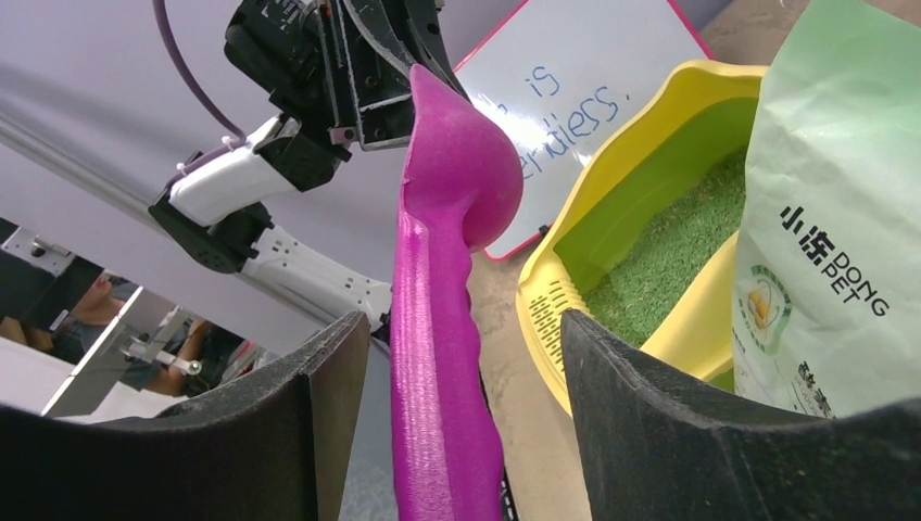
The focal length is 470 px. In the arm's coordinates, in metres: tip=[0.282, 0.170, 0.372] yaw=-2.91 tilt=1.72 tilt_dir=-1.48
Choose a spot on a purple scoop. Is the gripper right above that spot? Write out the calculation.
Purple scoop: at (462, 187)
Spot straight below the gripper: (464, 316)
Offset right in the image ≈ 0.018 m
Offset up in the image ≈ 0.034 m
Image right, in the arm's axes = (cos(yaw), sin(yaw)) = (cos(-2.91), sin(-2.91)) = (-0.973, -0.230)
Image up, in the arm's axes = (-sin(yaw), cos(yaw)) = (0.230, -0.973)
Move = offset right × image right + offset up × image up = 0.018 × (-0.973, -0.230) + 0.034 × (0.230, -0.973) = (-0.010, -0.037) m
Target = tip + move = (0.282, 0.170) + (-0.010, -0.037) = (0.272, 0.133) m
Length of the move = √((-0.010)² + (-0.037)²) = 0.038 m
Lined up (within 0.02 m)? 0.038 ≥ 0.02, so no
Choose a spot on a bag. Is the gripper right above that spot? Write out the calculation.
Bag: at (827, 290)
Spot straight below the gripper: (464, 316)
Offset right in the image ≈ 0.094 m
Offset up in the image ≈ 0.048 m
Image right, in the arm's axes = (cos(yaw), sin(yaw)) = (cos(-2.91), sin(-2.91)) = (-0.973, -0.230)
Image up, in the arm's axes = (-sin(yaw), cos(yaw)) = (0.230, -0.973)
Move = offset right × image right + offset up × image up = 0.094 × (-0.973, -0.230) + 0.048 × (0.230, -0.973) = (-0.080, -0.068) m
Target = tip + move = (0.282, 0.170) + (-0.080, -0.068) = (0.202, 0.102) m
Length of the move = √((-0.080)² + (-0.068)²) = 0.105 m
Lined up (within 0.02 m)? 0.105 ≥ 0.02, so no
